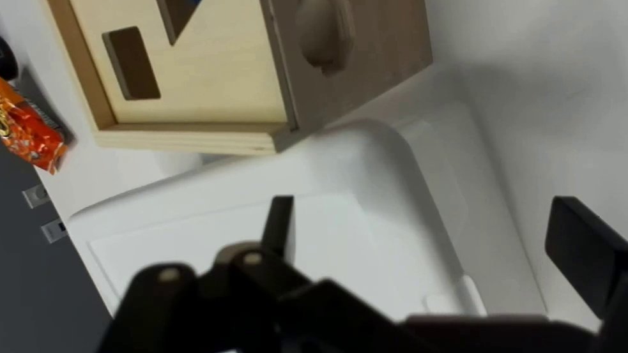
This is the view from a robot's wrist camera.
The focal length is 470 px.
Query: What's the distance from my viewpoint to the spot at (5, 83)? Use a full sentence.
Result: The estimated depth of the spot at (5, 83) from the camera is 0.606 metres.
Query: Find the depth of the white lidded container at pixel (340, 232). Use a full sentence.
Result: The range from the camera to the white lidded container at pixel (340, 232) is 0.199 metres.
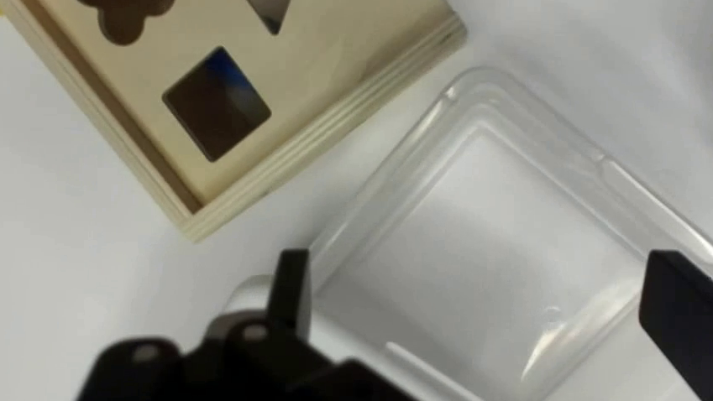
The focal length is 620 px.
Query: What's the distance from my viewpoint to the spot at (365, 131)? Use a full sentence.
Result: The estimated depth of the spot at (365, 131) from the camera is 0.378 metres.
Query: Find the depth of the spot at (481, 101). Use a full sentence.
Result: The range from the camera to the spot at (481, 101) is 0.362 metres.
